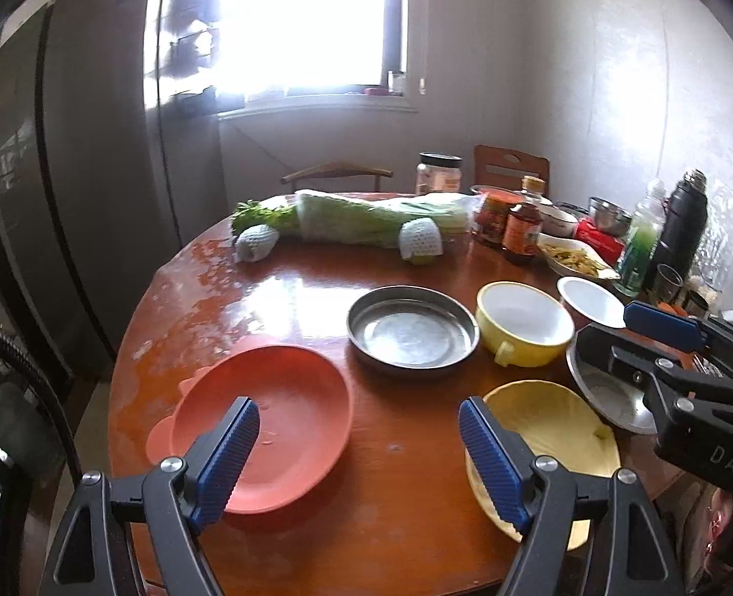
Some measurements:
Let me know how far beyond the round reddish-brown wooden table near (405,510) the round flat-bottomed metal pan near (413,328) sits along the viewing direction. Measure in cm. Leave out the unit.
16.4

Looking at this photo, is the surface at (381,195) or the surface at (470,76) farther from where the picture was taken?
surface at (470,76)

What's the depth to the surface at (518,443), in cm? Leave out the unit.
7.9

